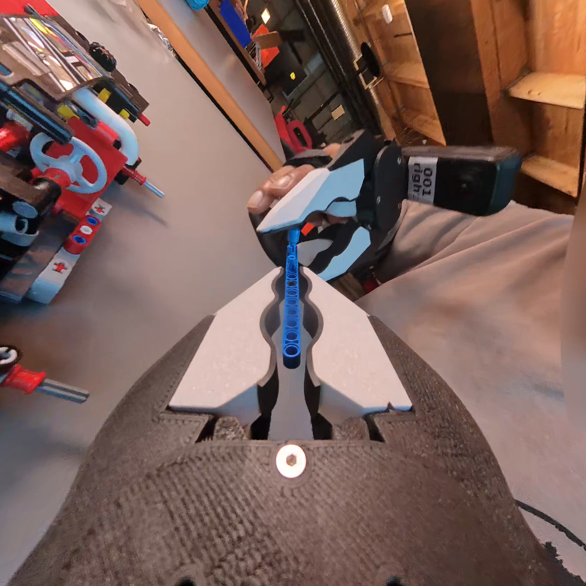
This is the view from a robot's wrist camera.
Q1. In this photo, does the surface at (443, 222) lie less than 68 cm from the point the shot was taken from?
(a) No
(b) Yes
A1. b

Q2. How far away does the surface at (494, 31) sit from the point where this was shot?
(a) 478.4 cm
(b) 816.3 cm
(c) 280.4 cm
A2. c

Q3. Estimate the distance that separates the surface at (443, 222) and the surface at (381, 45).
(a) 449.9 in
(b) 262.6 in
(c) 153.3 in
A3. b

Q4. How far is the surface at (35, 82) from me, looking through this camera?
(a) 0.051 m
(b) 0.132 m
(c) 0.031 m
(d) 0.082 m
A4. d

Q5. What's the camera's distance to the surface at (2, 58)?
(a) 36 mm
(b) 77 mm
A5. b

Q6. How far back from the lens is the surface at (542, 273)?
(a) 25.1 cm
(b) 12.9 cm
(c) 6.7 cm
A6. a

